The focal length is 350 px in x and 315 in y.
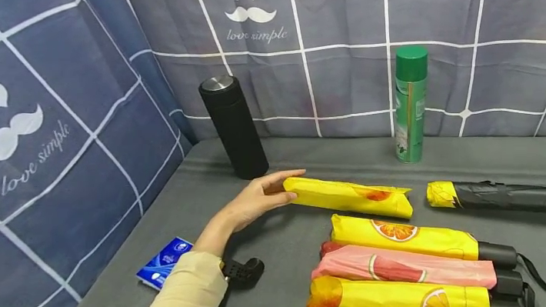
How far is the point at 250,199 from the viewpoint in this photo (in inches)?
22.24

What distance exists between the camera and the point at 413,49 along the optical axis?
50.8cm

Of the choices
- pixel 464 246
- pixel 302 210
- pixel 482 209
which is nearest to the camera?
pixel 464 246

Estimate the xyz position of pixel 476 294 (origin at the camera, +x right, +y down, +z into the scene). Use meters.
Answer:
(0.241, 0.189, 0.403)

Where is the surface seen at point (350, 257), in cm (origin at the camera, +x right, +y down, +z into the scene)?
(10.5, 15.8, 49.5)

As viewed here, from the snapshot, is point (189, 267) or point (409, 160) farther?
point (409, 160)

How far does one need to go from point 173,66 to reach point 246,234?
0.39 meters

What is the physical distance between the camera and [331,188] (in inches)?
22.39

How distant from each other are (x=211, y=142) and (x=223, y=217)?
346mm

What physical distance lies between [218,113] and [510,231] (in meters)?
0.52

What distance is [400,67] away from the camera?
0.53 metres

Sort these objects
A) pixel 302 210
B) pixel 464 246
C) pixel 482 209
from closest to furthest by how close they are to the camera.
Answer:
1. pixel 464 246
2. pixel 482 209
3. pixel 302 210

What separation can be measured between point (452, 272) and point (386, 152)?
31.4 cm

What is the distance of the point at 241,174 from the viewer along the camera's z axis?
730 millimetres

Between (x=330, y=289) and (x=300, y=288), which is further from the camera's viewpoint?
(x=300, y=288)

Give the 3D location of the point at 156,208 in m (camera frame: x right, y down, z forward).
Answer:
(-0.201, 0.107, 0.721)

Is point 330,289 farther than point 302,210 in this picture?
No

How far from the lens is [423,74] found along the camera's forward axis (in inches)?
20.46

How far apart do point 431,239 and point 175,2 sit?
0.59m

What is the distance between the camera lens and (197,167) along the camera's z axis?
78.9 centimetres

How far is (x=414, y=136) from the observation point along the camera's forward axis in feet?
2.01

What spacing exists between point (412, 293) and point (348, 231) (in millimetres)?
130

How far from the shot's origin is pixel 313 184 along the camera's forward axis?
22.52 inches
